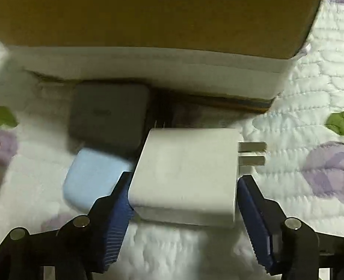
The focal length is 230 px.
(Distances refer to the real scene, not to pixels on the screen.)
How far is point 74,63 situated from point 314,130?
0.156 m

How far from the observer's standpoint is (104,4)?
3.09 inches

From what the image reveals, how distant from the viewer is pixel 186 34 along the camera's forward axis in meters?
0.087

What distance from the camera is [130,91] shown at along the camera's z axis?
5.08 inches

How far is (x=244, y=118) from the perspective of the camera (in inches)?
5.50

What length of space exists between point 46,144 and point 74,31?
0.104m

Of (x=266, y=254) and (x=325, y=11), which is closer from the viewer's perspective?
(x=266, y=254)

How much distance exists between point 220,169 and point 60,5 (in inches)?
4.26

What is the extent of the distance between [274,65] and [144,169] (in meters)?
0.081

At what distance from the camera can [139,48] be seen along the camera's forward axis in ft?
0.333

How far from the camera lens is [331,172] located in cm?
11.1

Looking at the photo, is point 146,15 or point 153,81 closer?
point 146,15

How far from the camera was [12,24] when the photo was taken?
0.100m

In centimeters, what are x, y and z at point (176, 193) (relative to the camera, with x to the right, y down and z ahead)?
(0.2, 2.5, 10.4)

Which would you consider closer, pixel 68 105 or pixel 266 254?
pixel 266 254

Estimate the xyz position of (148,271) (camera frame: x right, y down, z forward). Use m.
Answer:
(-0.015, 0.077, 0.118)

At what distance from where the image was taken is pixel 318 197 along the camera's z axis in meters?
0.109
